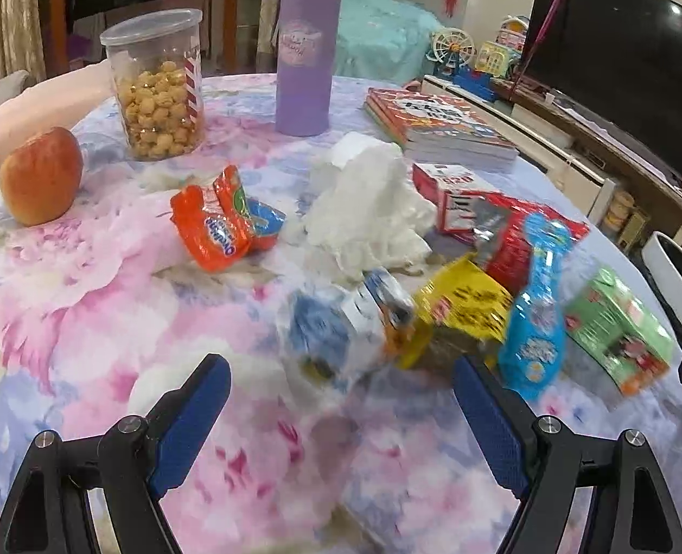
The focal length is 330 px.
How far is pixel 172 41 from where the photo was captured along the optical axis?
21.8 centimetres

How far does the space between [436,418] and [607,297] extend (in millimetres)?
130

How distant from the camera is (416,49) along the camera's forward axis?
1.530 m

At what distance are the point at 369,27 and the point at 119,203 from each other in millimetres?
1890

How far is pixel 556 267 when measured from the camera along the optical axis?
0.167m

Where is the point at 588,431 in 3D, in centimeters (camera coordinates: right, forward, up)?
(14.5, 14.0, -9.2)

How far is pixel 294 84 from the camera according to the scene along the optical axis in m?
0.308

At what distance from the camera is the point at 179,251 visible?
0.657ft

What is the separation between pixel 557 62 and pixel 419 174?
147.9 cm

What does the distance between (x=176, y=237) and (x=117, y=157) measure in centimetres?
18.7

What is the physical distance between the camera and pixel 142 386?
0.139 meters

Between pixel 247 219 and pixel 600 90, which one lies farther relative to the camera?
pixel 600 90

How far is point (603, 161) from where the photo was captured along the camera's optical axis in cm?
101.1

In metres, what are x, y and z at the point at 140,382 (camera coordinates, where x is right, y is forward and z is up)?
(-0.100, 0.140, -0.053)

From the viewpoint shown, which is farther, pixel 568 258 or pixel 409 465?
pixel 568 258

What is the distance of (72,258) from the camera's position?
0.183 meters

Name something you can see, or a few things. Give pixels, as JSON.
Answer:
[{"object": "crumpled blue-white wrapper", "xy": [350, 330]}]

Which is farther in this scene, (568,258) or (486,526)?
(568,258)
